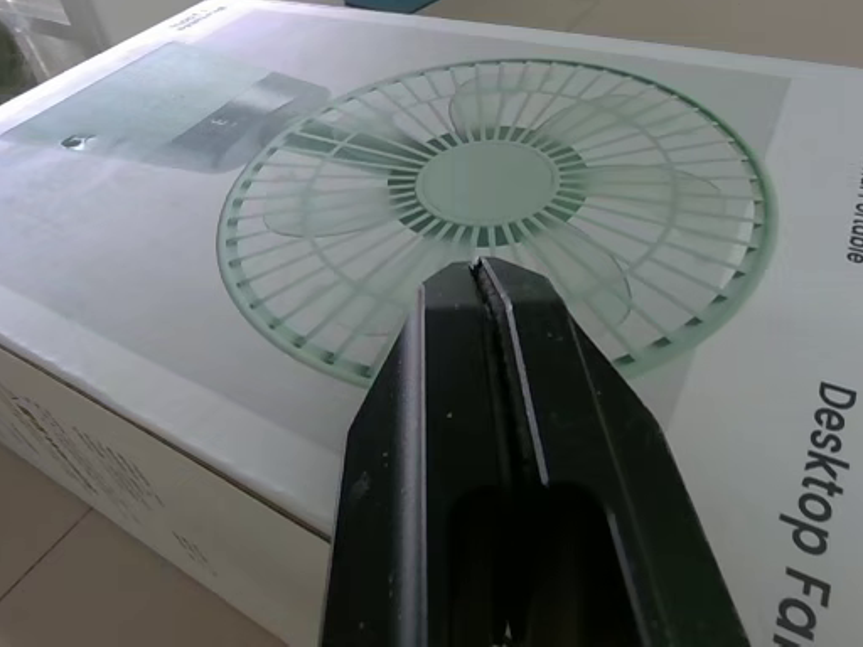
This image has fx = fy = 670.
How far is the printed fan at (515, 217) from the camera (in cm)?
12.9
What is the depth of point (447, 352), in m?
0.069
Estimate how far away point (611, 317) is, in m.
0.106
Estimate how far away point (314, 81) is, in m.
0.180
